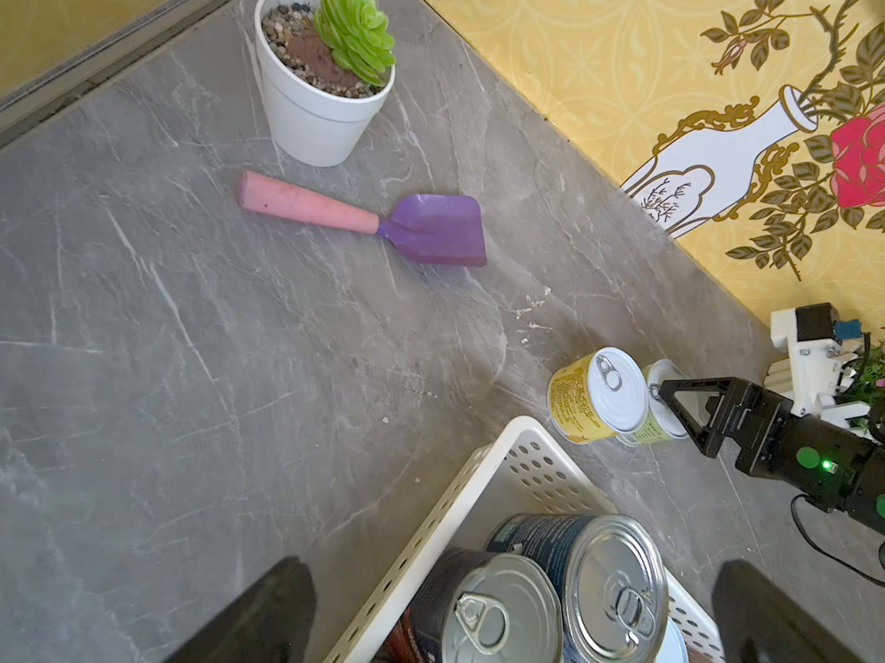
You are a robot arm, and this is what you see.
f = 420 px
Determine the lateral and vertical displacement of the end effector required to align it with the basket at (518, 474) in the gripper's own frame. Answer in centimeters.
Right by 1.0 cm and down by 16.2 cm.

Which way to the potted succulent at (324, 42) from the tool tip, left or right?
Left.

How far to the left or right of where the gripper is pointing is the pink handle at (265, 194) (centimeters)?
Left by 17.2 cm.

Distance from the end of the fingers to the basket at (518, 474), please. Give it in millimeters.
262 mm.

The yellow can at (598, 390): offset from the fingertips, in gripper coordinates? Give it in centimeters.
Right by 8.2 cm, down by 11.6 cm and forward by 25.4 cm.

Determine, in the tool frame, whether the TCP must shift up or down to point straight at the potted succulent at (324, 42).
Up.

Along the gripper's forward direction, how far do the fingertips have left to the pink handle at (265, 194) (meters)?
0.252 m.

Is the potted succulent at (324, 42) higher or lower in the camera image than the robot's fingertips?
Higher.

